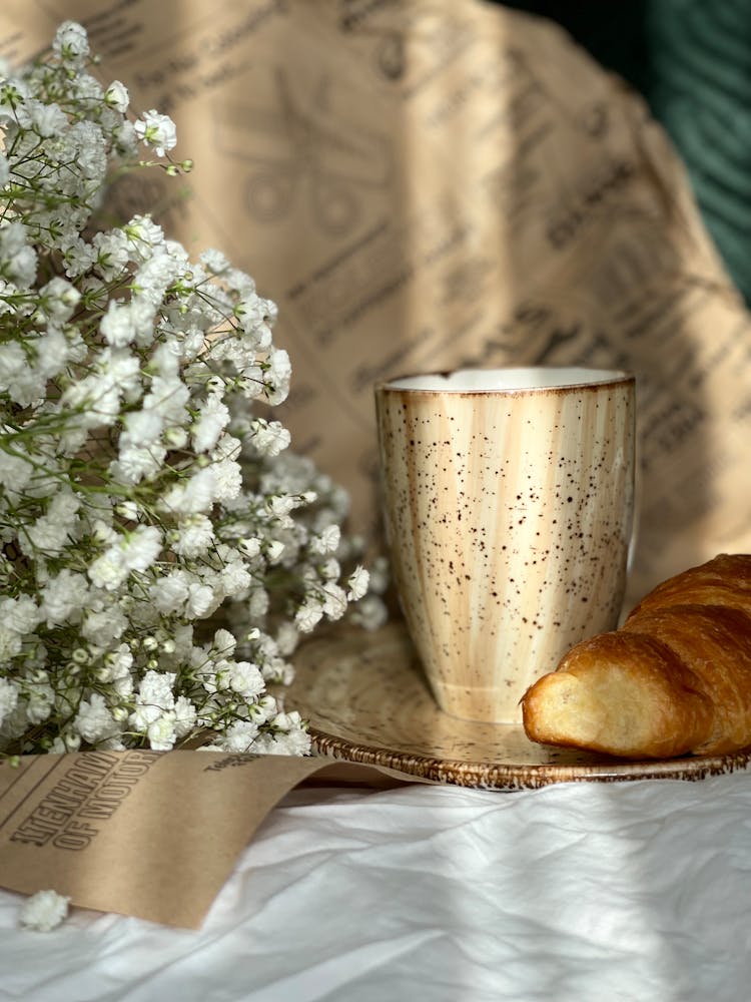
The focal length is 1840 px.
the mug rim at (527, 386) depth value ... 24.0 inches
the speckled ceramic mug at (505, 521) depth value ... 21.6 inches
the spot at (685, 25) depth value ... 30.9 inches
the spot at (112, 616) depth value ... 19.3 inches
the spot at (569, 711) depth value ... 19.8 inches
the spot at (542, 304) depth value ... 28.6 inches
